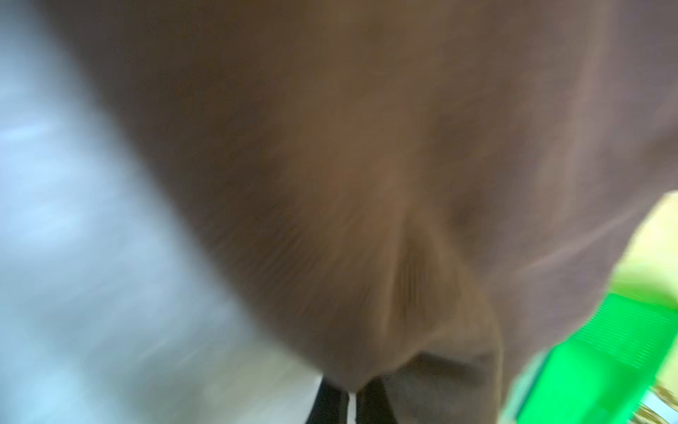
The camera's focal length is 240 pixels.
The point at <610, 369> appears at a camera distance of 37 centimeters.
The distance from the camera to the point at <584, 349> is 38 centimeters.
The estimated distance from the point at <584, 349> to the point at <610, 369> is 4 centimeters.
